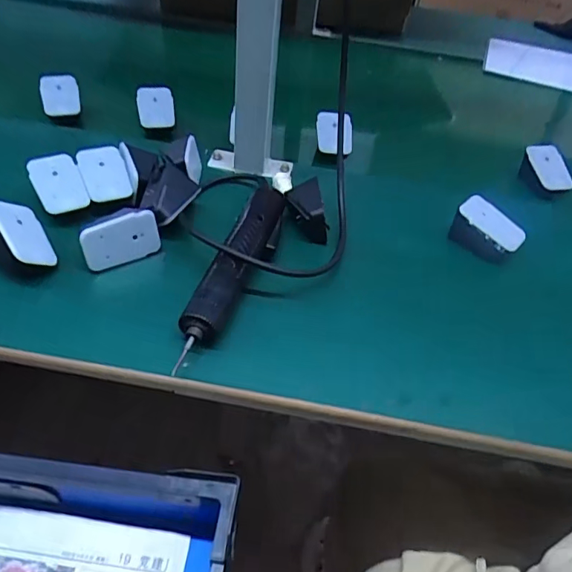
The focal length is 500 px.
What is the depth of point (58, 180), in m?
0.507
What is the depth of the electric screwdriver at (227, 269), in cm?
45.2
